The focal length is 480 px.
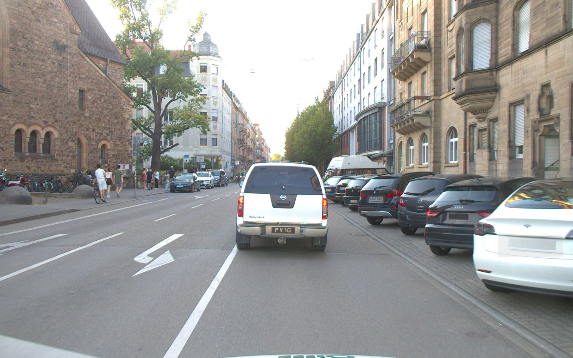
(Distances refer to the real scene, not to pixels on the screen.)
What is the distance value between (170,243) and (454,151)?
64.9ft

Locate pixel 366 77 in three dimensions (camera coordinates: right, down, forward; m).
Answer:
(8.41, -10.58, 54.24)

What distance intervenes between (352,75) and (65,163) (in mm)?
42051

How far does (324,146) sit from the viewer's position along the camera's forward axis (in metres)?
69.3

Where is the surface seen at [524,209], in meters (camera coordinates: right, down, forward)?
(2.72, 0.38, 5.62)

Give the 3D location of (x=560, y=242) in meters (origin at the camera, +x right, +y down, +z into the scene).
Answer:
(2.88, 0.67, 5.14)

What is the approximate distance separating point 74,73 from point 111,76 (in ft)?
29.7

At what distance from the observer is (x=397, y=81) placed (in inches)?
1535

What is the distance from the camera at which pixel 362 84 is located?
186 feet

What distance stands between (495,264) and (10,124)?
3065 cm

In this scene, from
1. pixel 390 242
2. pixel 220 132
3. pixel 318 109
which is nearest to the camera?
pixel 390 242

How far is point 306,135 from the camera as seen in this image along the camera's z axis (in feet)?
224

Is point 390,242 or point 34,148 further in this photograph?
point 34,148

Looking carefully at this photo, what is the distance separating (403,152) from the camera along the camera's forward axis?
3511 cm

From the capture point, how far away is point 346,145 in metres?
71.4

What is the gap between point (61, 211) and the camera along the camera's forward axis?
1840 cm

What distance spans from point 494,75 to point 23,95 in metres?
27.0

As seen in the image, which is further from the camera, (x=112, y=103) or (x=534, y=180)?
(x=112, y=103)

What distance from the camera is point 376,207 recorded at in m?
14.3

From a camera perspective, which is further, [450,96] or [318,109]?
[318,109]

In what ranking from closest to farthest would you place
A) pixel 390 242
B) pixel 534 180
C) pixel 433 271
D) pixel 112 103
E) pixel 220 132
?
pixel 534 180, pixel 433 271, pixel 390 242, pixel 112 103, pixel 220 132

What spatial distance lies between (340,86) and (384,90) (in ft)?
115

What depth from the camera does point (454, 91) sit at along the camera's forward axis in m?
25.6
